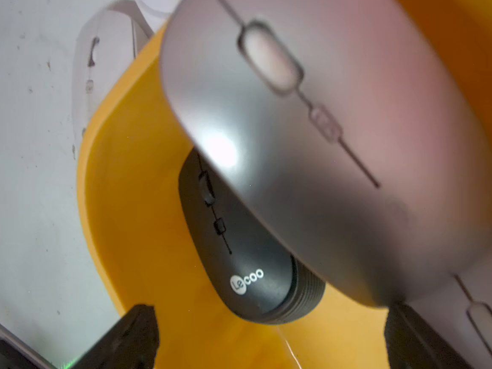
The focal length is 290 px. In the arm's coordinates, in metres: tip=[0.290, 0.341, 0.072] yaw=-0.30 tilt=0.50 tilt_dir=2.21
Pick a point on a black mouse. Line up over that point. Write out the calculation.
Black mouse: pixel (265, 286)
Spot straight below the gripper: (327, 239)
Offset right in the image ≈ -0.022 m
Offset up in the image ≈ -0.013 m
Image right, in the arm's axes = (cos(yaw), sin(yaw)) = (cos(-0.30), sin(-0.30)) = (0.955, -0.296)
Image up, in the arm's axes = (-sin(yaw), cos(yaw)) = (0.296, 0.955)
Move = offset right × image right + offset up × image up = -0.022 × (0.955, -0.296) + (-0.013) × (0.296, 0.955) = (-0.025, -0.006) m
New position = tip + move = (0.290, 0.341) + (-0.025, -0.006) = (0.265, 0.335) m
Distance to move = √((-0.025)² + (-0.006)²) = 0.026 m
Lined up before the move (within 0.02 m)? 0.026 ≥ 0.02, so no
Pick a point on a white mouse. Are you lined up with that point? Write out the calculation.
White mouse: pixel (110, 42)
Spot straight below the gripper: (327, 239)
Offset right in the image ≈ -0.126 m
Offset up in the image ≈ 0.100 m
Image right, in the arm's axes = (cos(yaw), sin(yaw)) = (cos(-0.30), sin(-0.30)) = (0.955, -0.296)
Image up, in the arm's axes = (-sin(yaw), cos(yaw)) = (0.296, 0.955)
Move = offset right × image right + offset up × image up = -0.126 × (0.955, -0.296) + 0.100 × (0.296, 0.955) = (-0.091, 0.133) m
New position = tip + move = (0.290, 0.341) + (-0.091, 0.133) = (0.199, 0.474) m
Distance to move = √((-0.091)² + 0.133²) = 0.161 m
Lined up (within 0.02 m)? 0.161 ≥ 0.02, so no
